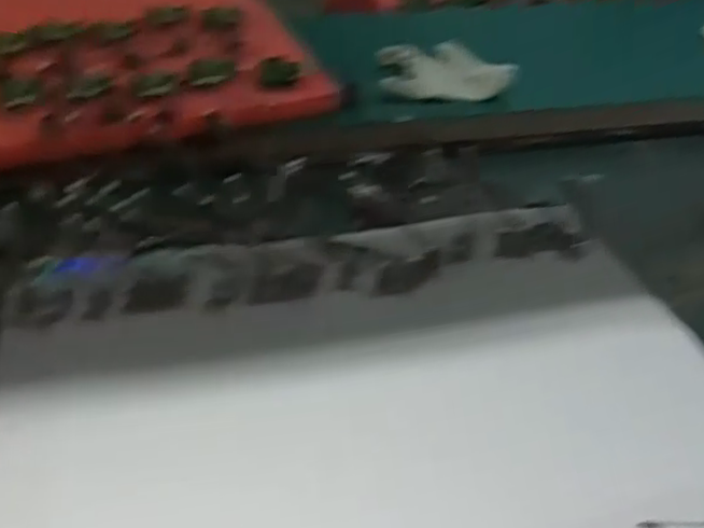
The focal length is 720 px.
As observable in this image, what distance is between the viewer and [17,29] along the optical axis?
0.830 meters

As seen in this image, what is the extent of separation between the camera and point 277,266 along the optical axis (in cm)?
59.0

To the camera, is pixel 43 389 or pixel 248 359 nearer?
pixel 43 389

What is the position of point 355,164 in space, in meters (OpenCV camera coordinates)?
(0.004, -0.100, 0.728)

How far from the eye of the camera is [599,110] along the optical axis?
821 mm

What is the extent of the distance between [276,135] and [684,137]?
433mm

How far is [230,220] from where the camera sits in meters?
0.654

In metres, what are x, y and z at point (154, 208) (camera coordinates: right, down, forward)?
(-0.181, -0.051, 0.661)

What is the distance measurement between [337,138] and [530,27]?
0.443 metres

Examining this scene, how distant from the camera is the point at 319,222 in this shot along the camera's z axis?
666 mm

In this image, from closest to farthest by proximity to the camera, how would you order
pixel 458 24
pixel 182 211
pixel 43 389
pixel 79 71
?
1. pixel 43 389
2. pixel 182 211
3. pixel 79 71
4. pixel 458 24

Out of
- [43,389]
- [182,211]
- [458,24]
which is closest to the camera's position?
[43,389]

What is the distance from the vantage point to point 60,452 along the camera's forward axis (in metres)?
0.497

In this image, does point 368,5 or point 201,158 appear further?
point 368,5

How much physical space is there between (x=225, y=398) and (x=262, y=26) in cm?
50.0

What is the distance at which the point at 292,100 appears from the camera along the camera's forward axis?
0.760 m

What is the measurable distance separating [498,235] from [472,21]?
21.35 inches

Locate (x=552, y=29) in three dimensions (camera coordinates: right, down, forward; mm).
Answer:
(282, -329, 1017)

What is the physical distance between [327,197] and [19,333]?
0.298m

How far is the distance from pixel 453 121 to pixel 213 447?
435 mm

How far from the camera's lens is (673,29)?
991 millimetres

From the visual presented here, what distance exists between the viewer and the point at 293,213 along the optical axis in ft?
2.205

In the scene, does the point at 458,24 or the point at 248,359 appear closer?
the point at 248,359
